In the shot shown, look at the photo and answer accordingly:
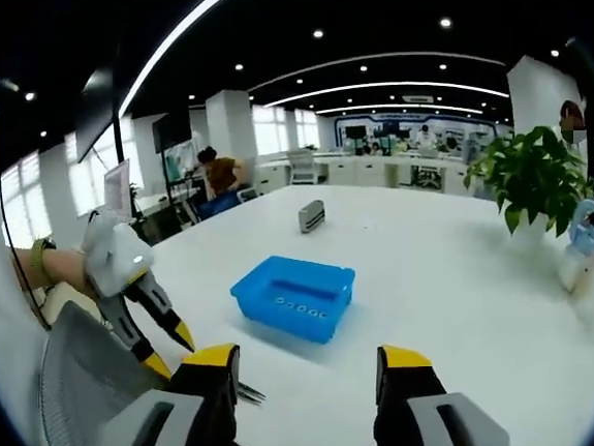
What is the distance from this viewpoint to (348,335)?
26.7 centimetres

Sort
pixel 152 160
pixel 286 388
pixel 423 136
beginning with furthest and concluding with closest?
1. pixel 423 136
2. pixel 152 160
3. pixel 286 388

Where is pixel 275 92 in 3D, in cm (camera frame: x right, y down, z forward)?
(-56.0, -324.9, 471.9)

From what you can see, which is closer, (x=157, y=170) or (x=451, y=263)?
(x=451, y=263)

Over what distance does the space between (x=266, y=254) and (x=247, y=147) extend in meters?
4.059

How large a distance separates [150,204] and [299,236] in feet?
6.903

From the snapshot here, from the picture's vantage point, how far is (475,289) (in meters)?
0.287

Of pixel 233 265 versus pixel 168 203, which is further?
pixel 168 203

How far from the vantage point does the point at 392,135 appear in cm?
486.0

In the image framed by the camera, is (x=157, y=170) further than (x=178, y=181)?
Yes

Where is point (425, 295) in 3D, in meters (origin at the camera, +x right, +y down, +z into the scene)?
(0.218, 0.120, 0.310)

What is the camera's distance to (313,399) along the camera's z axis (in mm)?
181

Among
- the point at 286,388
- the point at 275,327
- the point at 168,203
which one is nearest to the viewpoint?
the point at 286,388

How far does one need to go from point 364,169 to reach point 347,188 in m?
1.680

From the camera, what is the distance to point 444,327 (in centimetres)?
23.7

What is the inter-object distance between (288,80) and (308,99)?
1698mm

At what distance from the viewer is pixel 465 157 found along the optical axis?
2.365 m

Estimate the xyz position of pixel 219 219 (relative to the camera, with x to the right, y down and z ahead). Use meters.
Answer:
(-0.326, -0.017, 0.880)

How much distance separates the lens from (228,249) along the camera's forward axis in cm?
58.4

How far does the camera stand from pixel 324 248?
0.524 m

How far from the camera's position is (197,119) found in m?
4.323

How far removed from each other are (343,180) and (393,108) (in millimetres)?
4236

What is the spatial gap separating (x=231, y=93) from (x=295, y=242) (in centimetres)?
414.2
